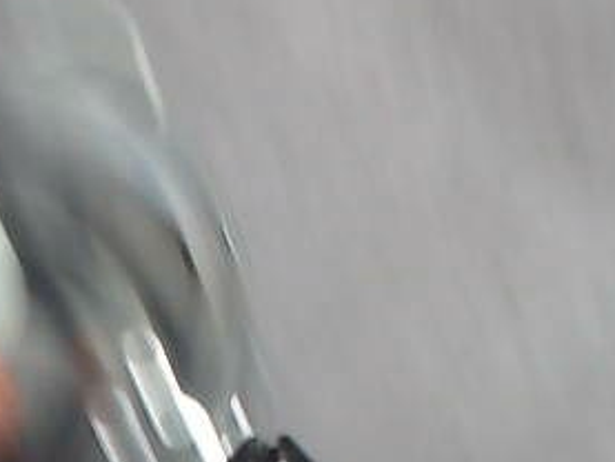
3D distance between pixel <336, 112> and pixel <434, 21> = 0.10 m
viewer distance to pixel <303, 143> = 0.57 m
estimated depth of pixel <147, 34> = 0.58 m
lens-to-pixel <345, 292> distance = 0.52 m
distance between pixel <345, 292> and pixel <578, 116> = 0.20 m
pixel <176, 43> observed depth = 0.58 m
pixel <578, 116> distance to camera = 0.62 m
